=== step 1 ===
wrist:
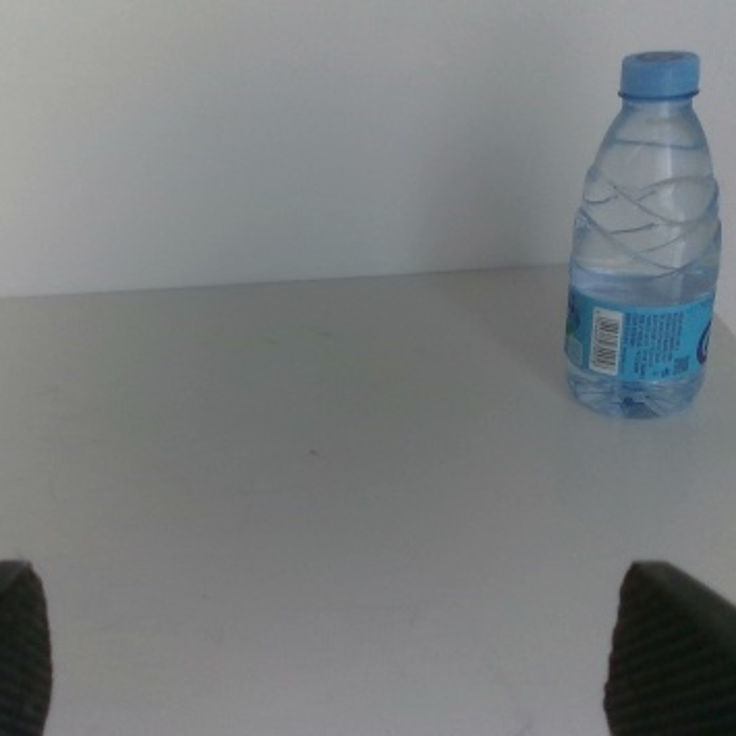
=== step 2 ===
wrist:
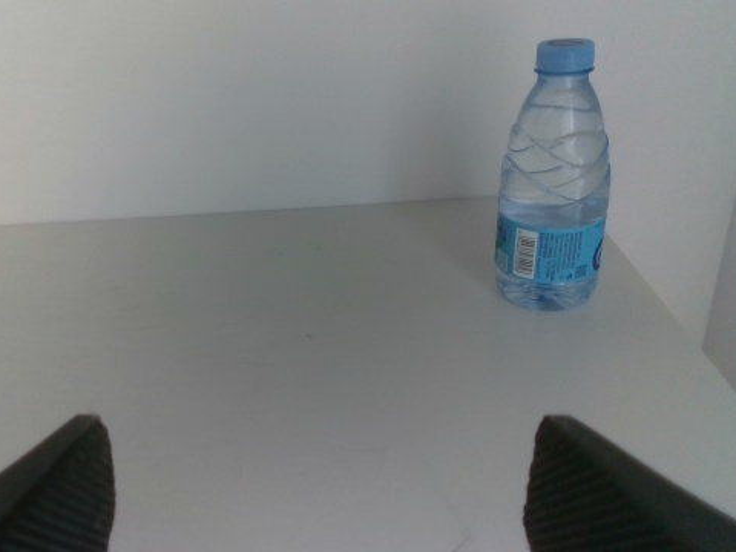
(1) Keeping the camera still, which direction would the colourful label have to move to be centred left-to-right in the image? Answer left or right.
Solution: left
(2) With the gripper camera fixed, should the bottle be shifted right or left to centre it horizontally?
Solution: left
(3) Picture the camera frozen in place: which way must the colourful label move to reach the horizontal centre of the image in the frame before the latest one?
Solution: left
